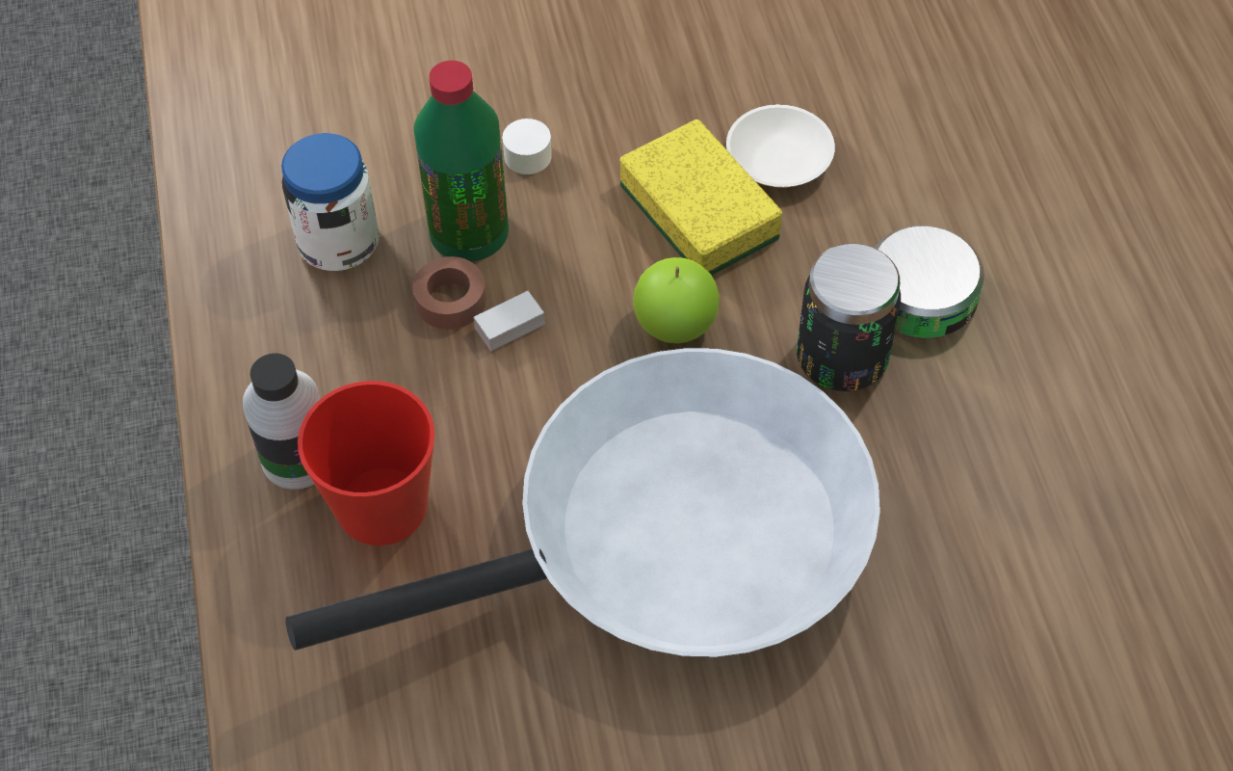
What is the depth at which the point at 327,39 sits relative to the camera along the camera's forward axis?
5.013 feet

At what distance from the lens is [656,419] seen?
51.53 inches

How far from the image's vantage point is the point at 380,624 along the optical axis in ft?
3.822

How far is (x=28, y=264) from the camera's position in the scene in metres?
2.499

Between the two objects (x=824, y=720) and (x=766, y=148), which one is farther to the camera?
(x=766, y=148)

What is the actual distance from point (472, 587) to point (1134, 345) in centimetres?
52.8

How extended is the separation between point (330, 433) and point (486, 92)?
0.383 m

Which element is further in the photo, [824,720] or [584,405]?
[584,405]

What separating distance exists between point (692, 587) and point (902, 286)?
0.281 metres

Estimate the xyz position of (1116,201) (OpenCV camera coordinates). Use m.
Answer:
(0.390, -0.143, 1.423)

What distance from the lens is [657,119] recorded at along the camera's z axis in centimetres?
147.4

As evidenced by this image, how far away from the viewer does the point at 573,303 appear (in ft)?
4.503

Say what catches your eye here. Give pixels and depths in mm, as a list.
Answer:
- can [933,279]: 1338 mm

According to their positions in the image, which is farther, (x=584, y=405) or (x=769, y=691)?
(x=584, y=405)

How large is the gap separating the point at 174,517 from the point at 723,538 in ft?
3.931

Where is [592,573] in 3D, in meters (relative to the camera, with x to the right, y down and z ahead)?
(-0.016, 0.128, 1.240)

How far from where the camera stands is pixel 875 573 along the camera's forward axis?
124.2 cm

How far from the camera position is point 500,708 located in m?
1.190
